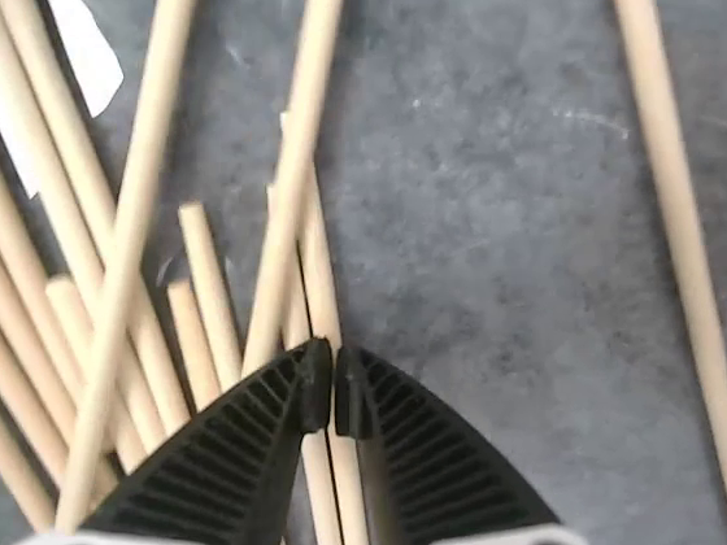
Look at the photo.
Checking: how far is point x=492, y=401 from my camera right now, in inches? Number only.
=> 5.3
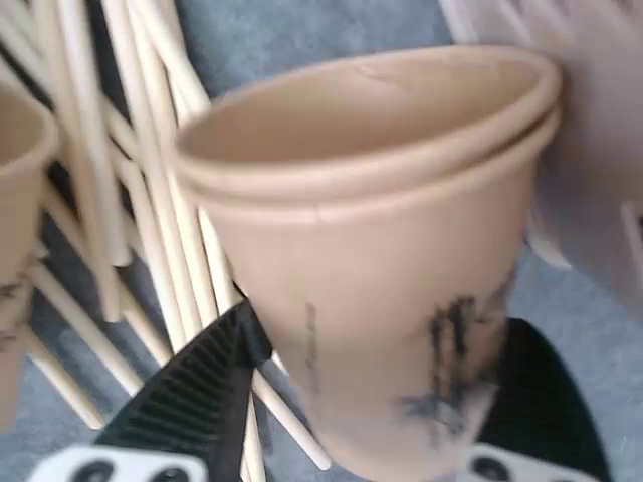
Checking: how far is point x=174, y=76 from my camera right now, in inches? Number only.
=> 5.0
